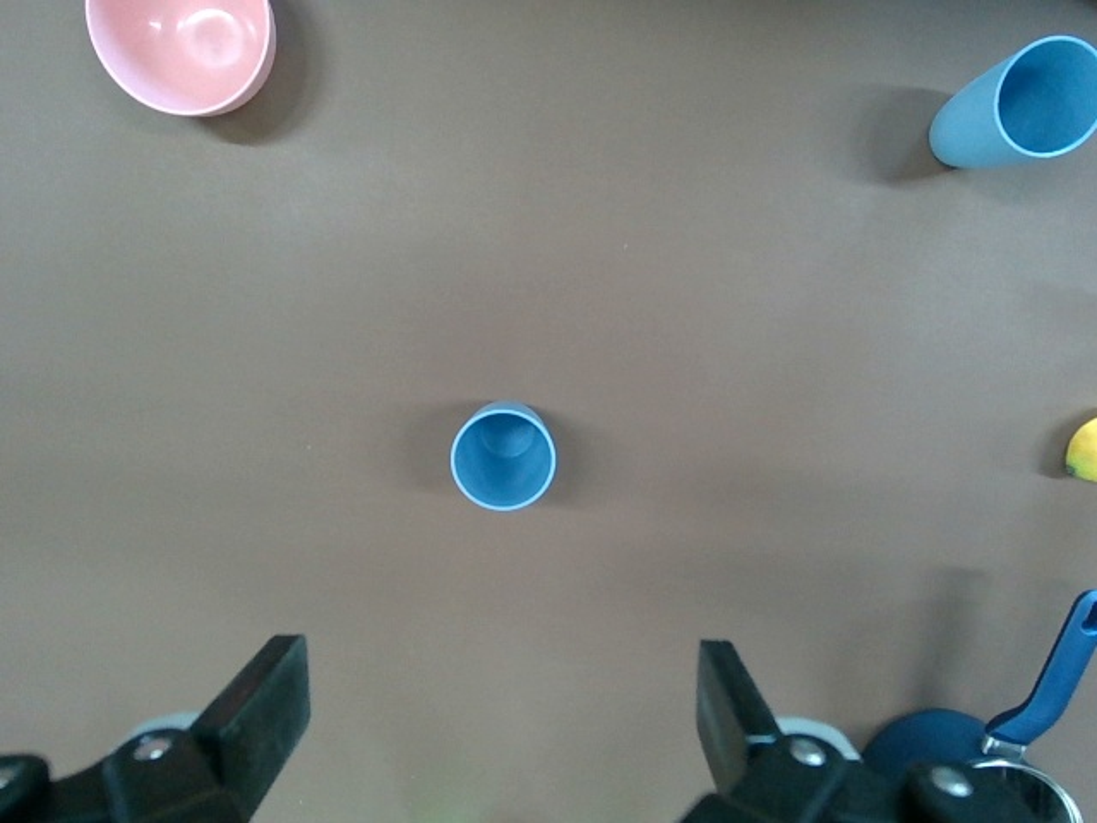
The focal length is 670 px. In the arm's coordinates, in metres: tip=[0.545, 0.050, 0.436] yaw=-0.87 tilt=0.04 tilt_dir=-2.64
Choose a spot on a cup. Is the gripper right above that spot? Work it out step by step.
Cup: at (504, 450)
Where the gripper would land: (537, 424)
Gap right in the picture ~ -0.032 m
Gap up in the picture ~ -0.040 m
Picture right, in the arm's axes = (cos(yaw), sin(yaw)) = (cos(-0.87), sin(-0.87)) = (0.645, -0.764)
Picture up, in the arm's axes = (-sin(yaw), cos(yaw)) = (0.764, 0.645)
Move = gap right * picture right + gap up * picture up = -0.032 * (0.645, -0.764) + (-0.040) * (0.764, 0.645) = (-0.051, -0.001) m
Goal = tip + move = (0.545, 0.050) + (-0.051, -0.001) = (0.494, 0.049) m
Distance to move = sqrt((-0.051)**2 + (-0.001)**2) = 0.051 m
Lined up (within 0.02 m)? 0.051 >= 0.02, so no
